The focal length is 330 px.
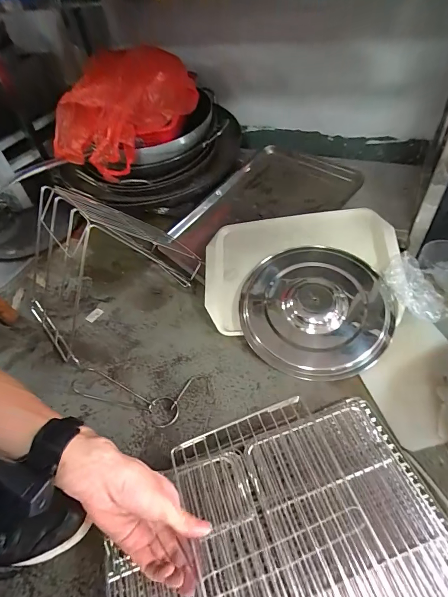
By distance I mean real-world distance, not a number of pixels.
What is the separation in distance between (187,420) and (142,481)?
240mm

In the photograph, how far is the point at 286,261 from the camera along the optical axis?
0.754m

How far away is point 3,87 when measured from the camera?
2.970 feet

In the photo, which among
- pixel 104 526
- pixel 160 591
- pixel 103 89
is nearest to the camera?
pixel 104 526

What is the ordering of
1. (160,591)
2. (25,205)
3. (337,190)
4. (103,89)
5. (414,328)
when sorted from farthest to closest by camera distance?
(25,205), (337,190), (103,89), (414,328), (160,591)

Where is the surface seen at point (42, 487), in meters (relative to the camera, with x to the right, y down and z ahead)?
(-0.174, 0.181, 0.312)

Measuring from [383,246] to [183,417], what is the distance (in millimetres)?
541

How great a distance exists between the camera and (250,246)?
0.782m

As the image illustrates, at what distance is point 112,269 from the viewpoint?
3.018ft

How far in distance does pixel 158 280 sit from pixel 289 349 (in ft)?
1.262

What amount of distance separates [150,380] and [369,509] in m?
0.415

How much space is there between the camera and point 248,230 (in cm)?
79.0

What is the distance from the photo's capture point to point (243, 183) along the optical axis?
0.943 metres

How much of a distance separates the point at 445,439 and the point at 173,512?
0.433m

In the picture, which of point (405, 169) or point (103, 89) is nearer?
point (103, 89)

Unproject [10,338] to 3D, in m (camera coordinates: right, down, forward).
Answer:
(-0.492, 0.092, 0.751)

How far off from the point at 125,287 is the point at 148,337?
0.596ft

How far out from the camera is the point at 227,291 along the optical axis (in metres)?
0.750

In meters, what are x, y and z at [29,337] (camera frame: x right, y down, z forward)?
(-0.442, 0.089, 0.739)

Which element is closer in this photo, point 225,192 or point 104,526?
point 104,526

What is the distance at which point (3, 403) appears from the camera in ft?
1.186

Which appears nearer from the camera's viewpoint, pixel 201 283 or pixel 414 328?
pixel 414 328

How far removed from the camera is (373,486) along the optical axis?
41.4cm
